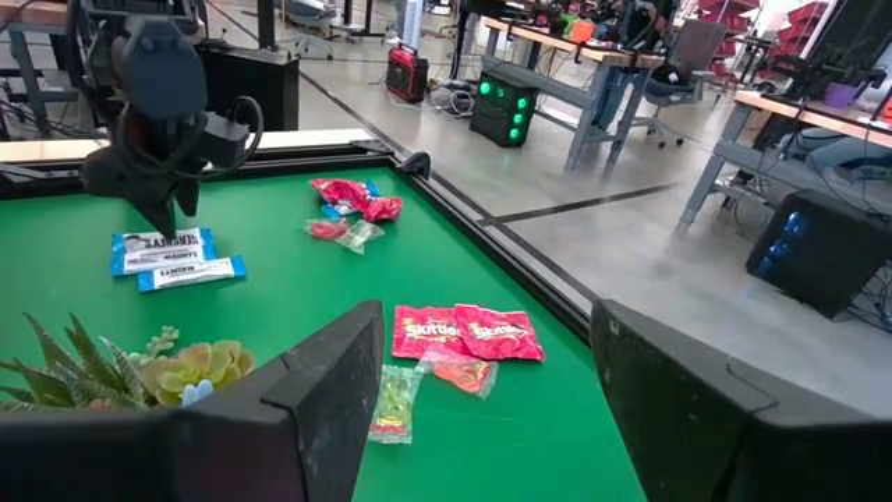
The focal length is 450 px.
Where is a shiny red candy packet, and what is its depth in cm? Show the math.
Pixel: (496, 332)
Edge pixels: (461, 332), (533, 334)
Size in the image = √((533 − 461)² + (334 − 332)²) = 72 px
Actual size ≈ 7.6 cm
Depth = focal length × actual size ÷ size in the image = 450 × 7.6 ÷ 72 = 47.5 cm
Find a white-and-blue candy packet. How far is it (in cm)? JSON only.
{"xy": [144, 251], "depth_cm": 47.6}
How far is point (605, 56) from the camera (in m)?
2.977
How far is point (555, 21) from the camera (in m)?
3.341
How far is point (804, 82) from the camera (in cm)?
255.2
